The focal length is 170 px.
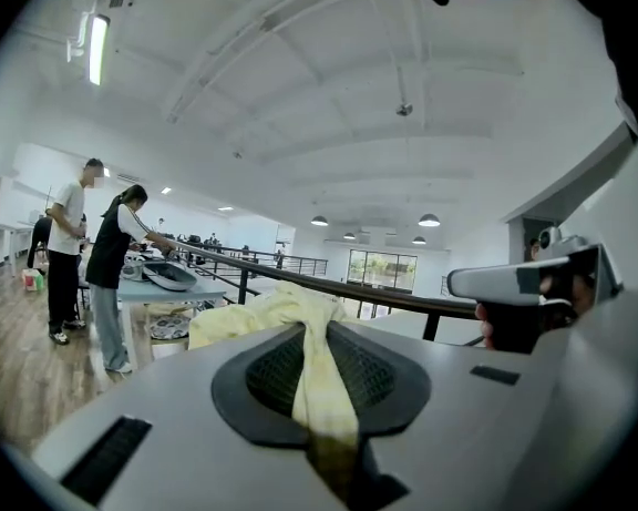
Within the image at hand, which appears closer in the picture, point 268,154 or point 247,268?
point 247,268

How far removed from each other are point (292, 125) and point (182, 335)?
11.775ft

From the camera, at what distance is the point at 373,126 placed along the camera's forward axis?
8.178 feet

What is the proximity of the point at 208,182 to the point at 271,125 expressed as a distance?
1.880 m

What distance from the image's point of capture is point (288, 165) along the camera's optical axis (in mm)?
4172

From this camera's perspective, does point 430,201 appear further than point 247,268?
Yes

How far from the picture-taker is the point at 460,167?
2903 millimetres

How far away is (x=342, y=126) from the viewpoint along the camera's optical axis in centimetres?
262.3

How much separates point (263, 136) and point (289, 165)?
4.057 ft

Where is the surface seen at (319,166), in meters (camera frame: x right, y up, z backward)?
(0.021, 2.374, -4.123)

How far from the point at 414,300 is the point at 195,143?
4416mm

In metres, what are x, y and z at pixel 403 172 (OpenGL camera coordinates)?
(2.176, 2.096, -3.709)

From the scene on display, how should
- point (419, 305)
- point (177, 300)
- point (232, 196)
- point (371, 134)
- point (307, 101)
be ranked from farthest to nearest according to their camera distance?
point (232, 196), point (371, 134), point (307, 101), point (177, 300), point (419, 305)

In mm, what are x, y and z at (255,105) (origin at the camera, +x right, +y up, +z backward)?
(-1091, 2552, -2129)

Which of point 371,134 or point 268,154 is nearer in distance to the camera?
point 371,134

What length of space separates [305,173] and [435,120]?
11.610 ft

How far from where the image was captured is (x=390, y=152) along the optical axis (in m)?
3.087

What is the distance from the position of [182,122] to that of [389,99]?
150.96 inches

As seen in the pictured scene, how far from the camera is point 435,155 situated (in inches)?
110.12

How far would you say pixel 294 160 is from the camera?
12.767ft

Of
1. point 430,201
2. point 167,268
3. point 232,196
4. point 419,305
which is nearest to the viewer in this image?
point 419,305

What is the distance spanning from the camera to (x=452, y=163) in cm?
285.6

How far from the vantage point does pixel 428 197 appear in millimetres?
4513
